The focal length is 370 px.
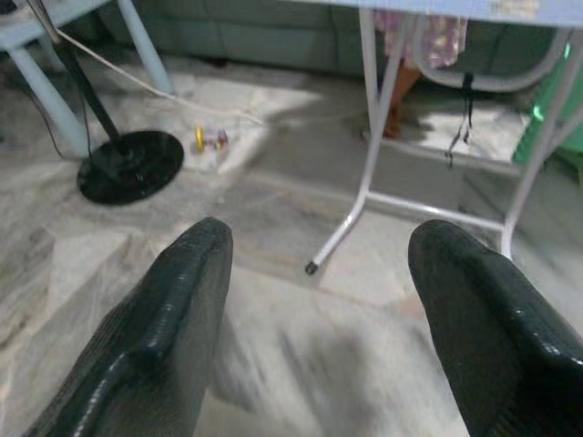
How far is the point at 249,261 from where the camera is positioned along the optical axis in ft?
3.301

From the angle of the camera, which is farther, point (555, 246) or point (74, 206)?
point (74, 206)

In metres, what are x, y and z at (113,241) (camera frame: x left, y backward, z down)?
(0.537, -1.096, 0.088)

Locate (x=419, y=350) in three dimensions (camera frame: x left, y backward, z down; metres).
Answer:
(-0.282, -0.822, 0.308)

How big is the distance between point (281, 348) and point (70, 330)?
540mm

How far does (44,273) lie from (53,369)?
298 mm

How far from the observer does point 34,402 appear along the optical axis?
830 mm

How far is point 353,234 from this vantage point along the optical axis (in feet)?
3.368

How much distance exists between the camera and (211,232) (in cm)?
8.8

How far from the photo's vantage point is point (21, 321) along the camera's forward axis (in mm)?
957

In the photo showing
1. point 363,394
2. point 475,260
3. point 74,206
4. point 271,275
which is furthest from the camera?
point 74,206

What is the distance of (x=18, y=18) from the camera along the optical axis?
1065mm

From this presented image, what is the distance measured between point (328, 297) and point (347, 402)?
24.1 centimetres

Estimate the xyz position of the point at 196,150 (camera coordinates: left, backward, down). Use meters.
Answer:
(0.350, -1.331, -0.222)

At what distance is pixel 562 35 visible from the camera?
26.41 inches

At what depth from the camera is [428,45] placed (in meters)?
0.861

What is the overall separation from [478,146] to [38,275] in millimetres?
1397

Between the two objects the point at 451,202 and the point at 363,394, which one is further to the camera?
the point at 451,202

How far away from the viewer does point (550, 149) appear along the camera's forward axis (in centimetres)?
78.3

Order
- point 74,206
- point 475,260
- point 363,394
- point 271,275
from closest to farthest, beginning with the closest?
point 475,260 → point 363,394 → point 271,275 → point 74,206

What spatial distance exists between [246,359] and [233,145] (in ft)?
2.493

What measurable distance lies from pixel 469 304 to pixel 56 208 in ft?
4.596

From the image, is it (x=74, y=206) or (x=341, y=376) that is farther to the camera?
(x=74, y=206)
